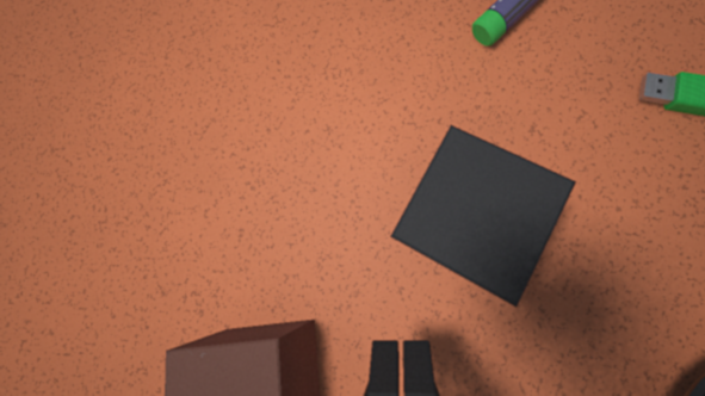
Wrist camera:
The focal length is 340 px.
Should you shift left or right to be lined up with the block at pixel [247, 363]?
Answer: Left
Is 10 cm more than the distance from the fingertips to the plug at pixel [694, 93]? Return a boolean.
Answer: False
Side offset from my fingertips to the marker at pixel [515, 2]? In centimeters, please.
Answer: Right 5.5 cm
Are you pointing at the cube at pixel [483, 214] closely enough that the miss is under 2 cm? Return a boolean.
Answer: False
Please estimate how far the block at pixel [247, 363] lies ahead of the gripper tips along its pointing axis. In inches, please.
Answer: 0.4 in
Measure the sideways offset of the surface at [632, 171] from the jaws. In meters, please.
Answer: Right 0.106 m
